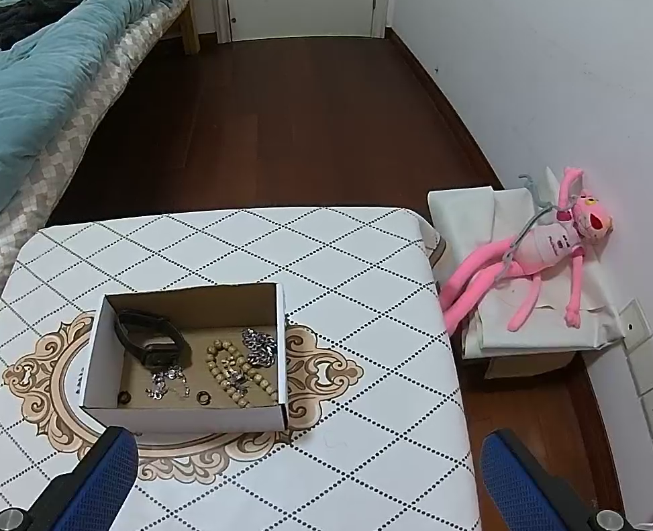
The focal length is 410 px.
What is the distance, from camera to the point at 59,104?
0.618 metres

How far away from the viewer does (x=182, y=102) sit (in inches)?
62.93

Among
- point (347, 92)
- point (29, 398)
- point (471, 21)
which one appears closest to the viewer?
point (29, 398)

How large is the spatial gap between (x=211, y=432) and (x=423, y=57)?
6.046 ft

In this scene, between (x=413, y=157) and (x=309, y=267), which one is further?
(x=413, y=157)

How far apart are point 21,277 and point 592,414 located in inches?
43.46

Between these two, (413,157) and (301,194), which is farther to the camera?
(413,157)

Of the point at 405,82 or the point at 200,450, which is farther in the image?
the point at 405,82

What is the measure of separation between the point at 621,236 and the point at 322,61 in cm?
164.1

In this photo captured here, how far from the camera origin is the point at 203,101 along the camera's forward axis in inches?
62.88

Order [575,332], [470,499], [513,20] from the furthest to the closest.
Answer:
[513,20]
[575,332]
[470,499]

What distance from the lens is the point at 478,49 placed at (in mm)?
1172

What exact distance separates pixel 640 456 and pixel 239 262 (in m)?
0.820

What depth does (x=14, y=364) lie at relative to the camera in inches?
14.88

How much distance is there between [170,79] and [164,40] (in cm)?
45.5

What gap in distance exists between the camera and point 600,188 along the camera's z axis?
72.9 cm

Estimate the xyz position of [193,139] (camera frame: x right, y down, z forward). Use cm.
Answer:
(-47.7, -46.8, 141.4)

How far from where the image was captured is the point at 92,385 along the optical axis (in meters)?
0.314

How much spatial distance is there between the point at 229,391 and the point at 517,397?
72.4 centimetres

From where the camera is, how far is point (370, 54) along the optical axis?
1979mm

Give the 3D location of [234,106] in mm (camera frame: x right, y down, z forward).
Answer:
(-363, -653, 1568)

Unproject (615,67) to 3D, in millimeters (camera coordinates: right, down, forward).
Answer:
(576, -415, 610)

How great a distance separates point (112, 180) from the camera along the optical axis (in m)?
1.267
